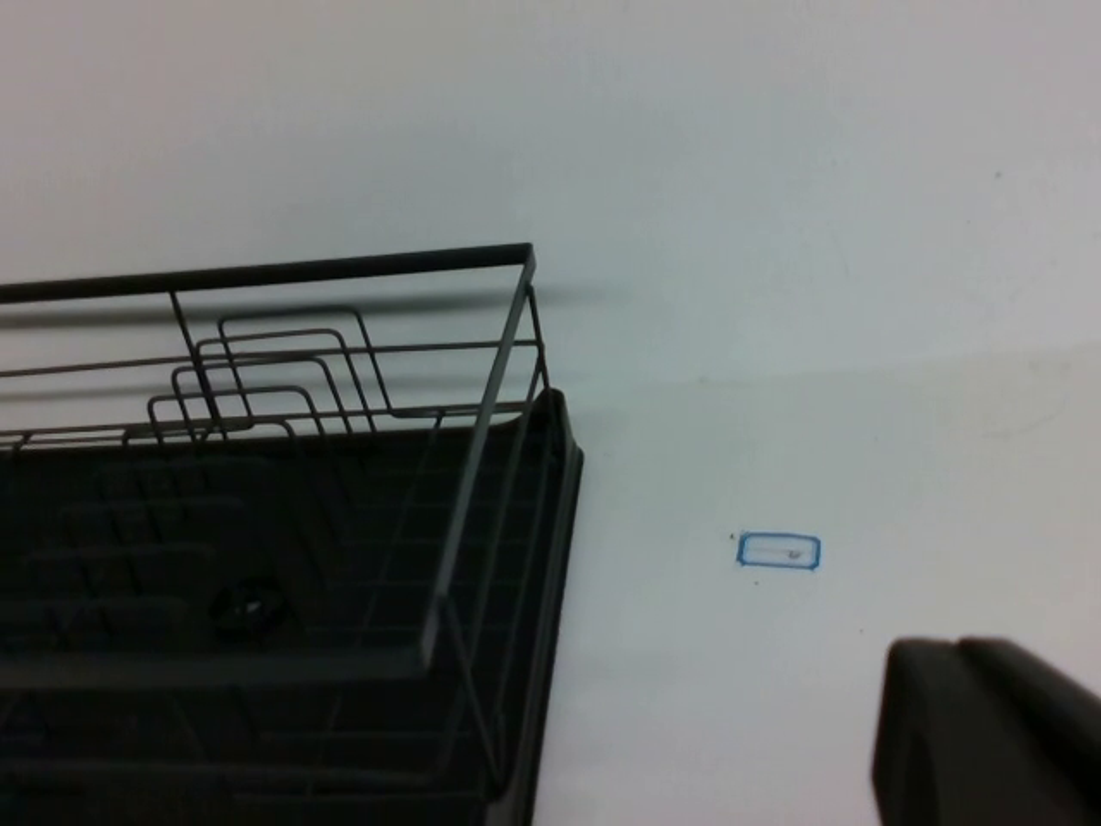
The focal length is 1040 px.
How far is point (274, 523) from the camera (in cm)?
54.4
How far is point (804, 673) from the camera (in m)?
0.44
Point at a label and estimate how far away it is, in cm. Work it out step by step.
Position in the image: (776, 549)
Edge pixels: (736, 549), (821, 553)
Apparent size = sqrt((821 - 736)^2 + (553 - 549)^2) = 85 px
True size: about 3.9 cm
Distance = focal length * true size / apparent size = 1040 * 3.9 / 85 = 47.7 cm
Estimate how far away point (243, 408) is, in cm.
65.5
